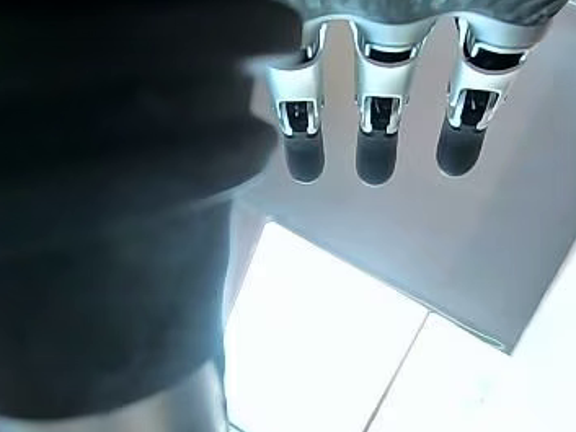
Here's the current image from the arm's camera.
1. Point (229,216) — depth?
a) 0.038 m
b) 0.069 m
b
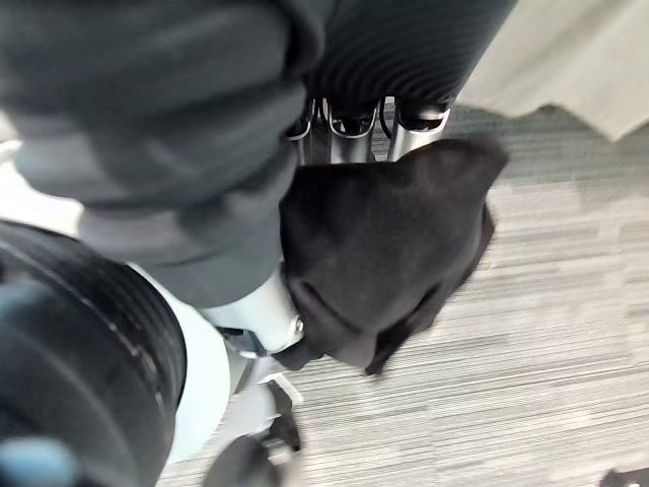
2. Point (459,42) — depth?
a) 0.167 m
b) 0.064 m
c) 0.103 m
b
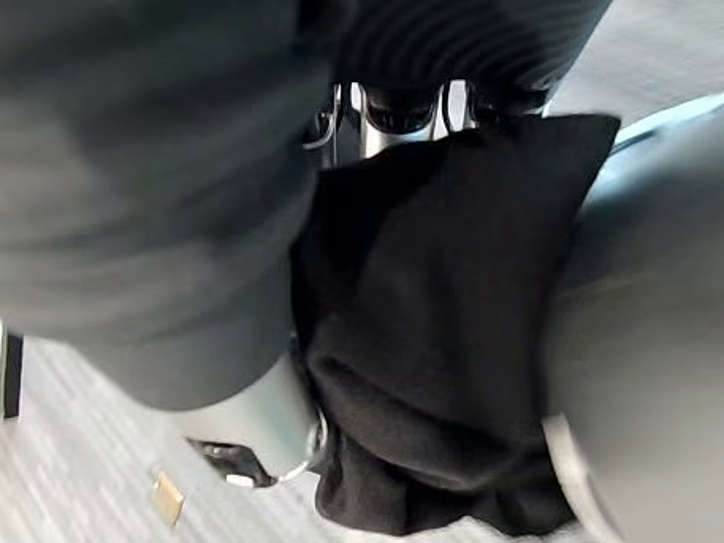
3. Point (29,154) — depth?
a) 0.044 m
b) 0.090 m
a
